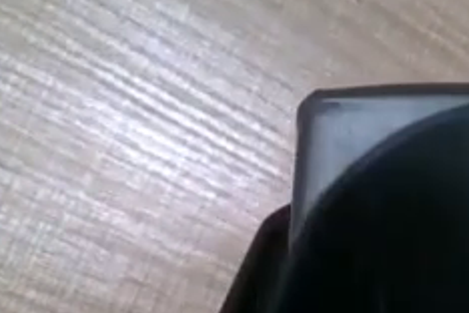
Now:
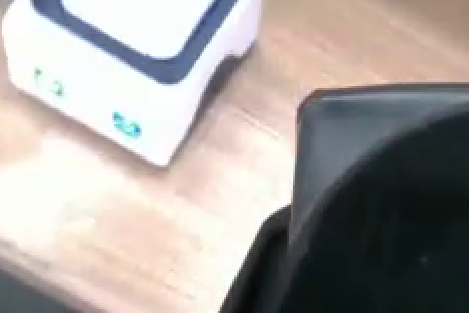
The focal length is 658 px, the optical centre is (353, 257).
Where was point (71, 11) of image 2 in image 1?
out of view
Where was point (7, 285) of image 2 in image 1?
out of view
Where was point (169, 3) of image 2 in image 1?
out of view
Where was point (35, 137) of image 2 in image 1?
out of view
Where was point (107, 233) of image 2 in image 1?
out of view
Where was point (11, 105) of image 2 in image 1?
out of view
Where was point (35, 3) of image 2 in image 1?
out of view
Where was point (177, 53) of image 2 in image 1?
out of view
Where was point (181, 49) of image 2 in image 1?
out of view
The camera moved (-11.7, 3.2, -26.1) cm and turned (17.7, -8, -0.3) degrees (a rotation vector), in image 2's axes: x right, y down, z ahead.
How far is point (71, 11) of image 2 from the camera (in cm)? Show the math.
Same point in image 1: out of view, so can't triangulate
Depth ~ 32.1 cm
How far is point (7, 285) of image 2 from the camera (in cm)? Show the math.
Same point in image 1: out of view, so can't triangulate
Depth ~ 101.4 cm
